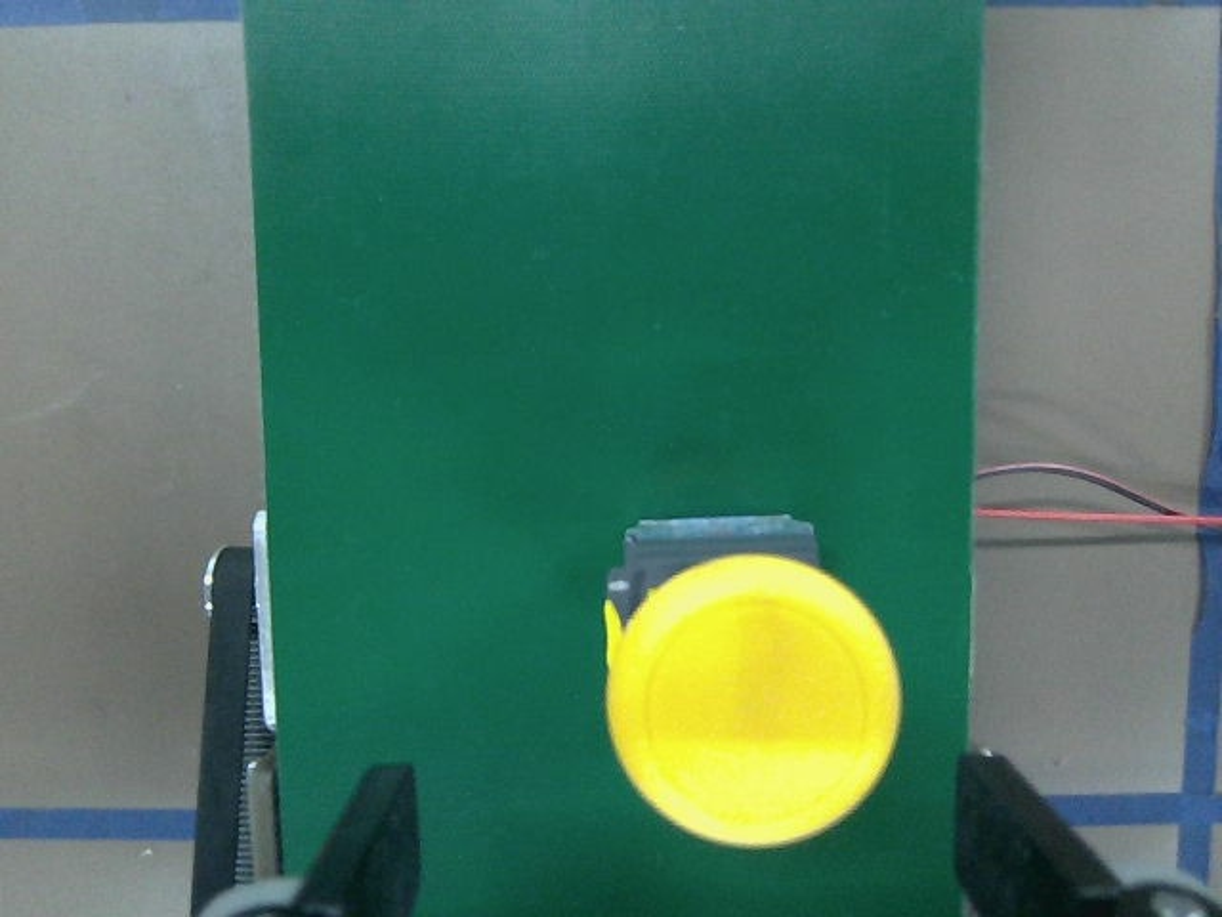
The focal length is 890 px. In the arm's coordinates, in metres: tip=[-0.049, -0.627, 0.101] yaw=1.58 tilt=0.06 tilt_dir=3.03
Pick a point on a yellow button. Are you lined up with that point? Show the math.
Yellow button: at (753, 682)
Where the gripper would land: (680, 778)
Error right in the picture ~ 0.010 m
Error up in the picture ~ 0.024 m
Picture right, in the arm's axes = (cos(yaw), sin(yaw)) = (cos(1.58), sin(1.58)) = (-0.009, 1.000)
Picture up, in the arm's axes = (-sin(yaw), cos(yaw)) = (-1.000, -0.009)
Move = error right * picture right + error up * picture up = 0.010 * (-0.009, 1.000) + 0.024 * (-1.000, -0.009) = (-0.024, 0.010) m
Target = tip + move = (-0.049, -0.627) + (-0.024, 0.010) = (-0.073, -0.617) m
Distance to move = sqrt((-0.024)**2 + 0.010**2) = 0.026 m
Lined up (within 0.02 m)? 0.026 >= 0.02, so no
